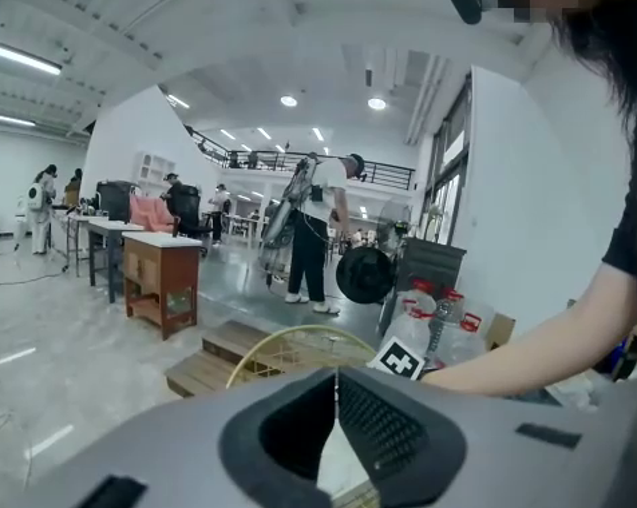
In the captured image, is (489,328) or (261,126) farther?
(261,126)

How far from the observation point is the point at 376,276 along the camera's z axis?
157.5cm

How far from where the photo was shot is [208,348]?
1.211 m

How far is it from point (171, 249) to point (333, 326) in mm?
1398

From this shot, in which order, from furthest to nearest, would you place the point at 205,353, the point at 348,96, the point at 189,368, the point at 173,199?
the point at 348,96, the point at 173,199, the point at 205,353, the point at 189,368

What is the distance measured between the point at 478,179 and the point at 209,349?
9.591 ft

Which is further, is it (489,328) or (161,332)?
(161,332)

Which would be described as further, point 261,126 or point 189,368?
point 261,126

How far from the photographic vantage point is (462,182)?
2699 mm

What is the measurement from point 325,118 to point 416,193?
3747mm

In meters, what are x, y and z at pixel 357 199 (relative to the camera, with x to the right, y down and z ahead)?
(1.300, -1.828, 6.575)

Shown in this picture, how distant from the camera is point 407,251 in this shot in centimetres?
145.6

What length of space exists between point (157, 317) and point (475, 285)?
2.707 meters

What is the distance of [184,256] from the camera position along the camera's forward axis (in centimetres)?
144.4

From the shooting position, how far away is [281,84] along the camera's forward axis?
497.3 cm

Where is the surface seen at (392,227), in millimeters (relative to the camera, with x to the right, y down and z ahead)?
(957, -348, 2505)

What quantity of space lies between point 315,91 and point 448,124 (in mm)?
3835

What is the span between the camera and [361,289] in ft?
5.205

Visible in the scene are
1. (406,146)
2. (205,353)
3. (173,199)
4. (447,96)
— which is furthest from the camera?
(406,146)

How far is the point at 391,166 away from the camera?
6.000m

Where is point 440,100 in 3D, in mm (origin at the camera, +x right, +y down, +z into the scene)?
(2785, -3686, 3661)

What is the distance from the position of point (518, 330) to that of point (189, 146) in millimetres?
6706

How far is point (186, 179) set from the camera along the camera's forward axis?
472.0cm
